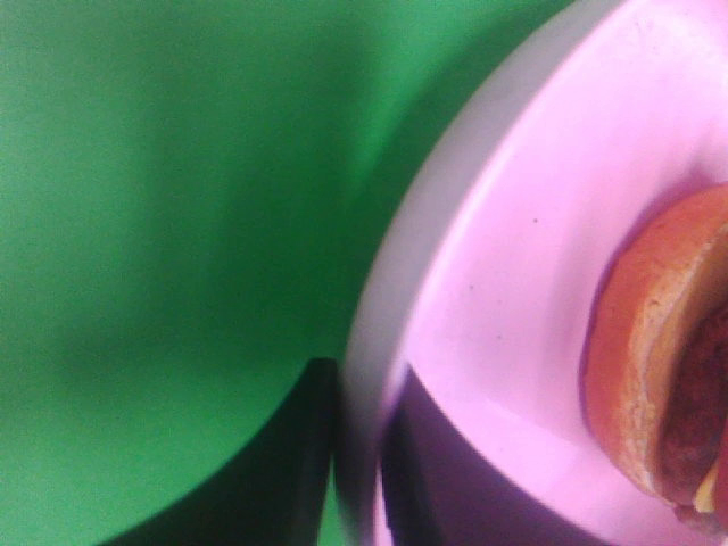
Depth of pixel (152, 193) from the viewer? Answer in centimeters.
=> 10.7 centimeters
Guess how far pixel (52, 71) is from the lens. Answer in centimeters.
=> 9.7 centimeters
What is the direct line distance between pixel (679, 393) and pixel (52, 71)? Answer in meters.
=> 0.159 meters
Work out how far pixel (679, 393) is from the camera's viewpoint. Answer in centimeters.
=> 15.0 centimeters
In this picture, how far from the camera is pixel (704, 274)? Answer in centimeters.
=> 14.7 centimeters
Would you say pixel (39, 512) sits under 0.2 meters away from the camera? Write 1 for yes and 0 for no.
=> 1
